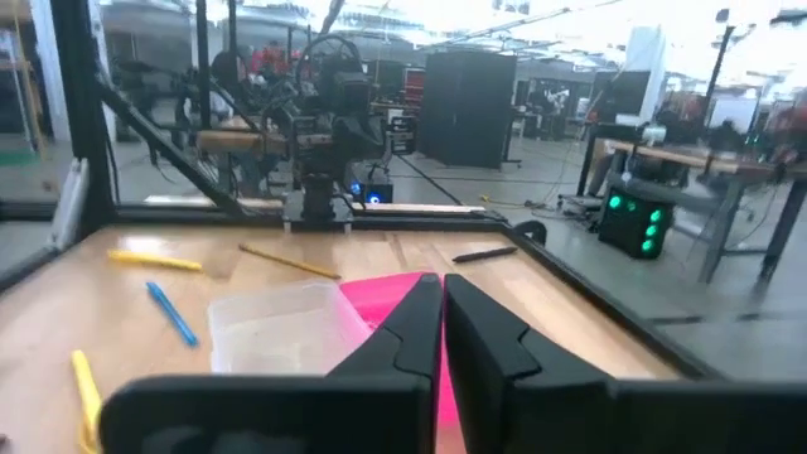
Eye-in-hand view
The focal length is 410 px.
Query: How far forward is the yellow-handled scissors located at 88,391, measured from the fingertips along where the gripper points, in cm? Just the number.
Result: 15.6
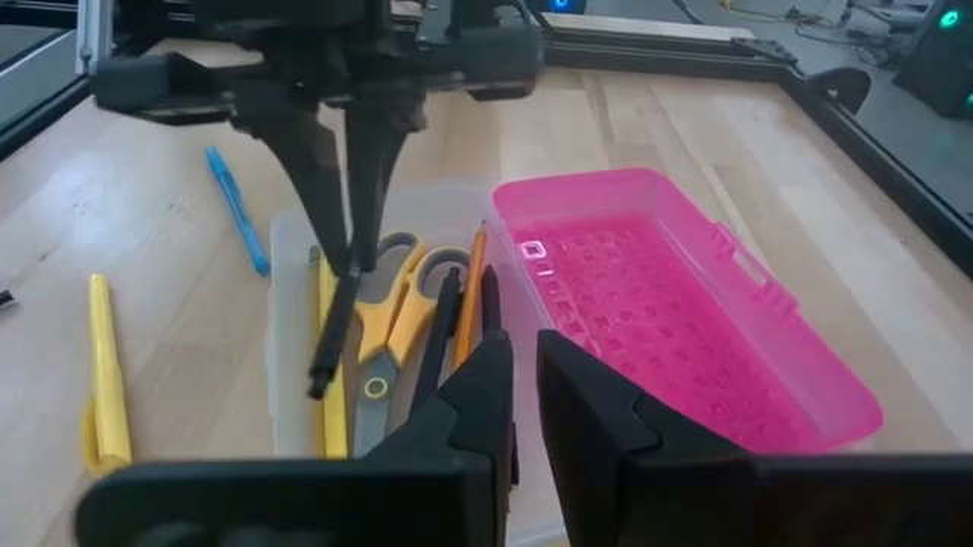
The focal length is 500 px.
Query: How far forward is the orange pencil located at 472,298, measured from the fingertips along where the gripper points, in cm? Just the number.
Result: 16.0
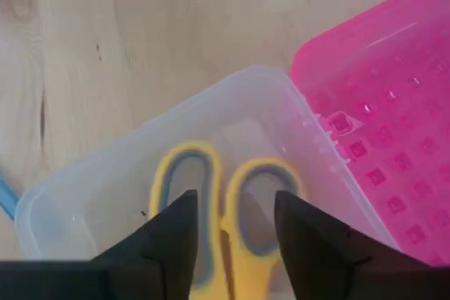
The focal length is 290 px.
Query: How far forward is the scissors located at 253,262, measured from the fingertips along where the gripper points, in cm? Just the number.
Result: 1.1
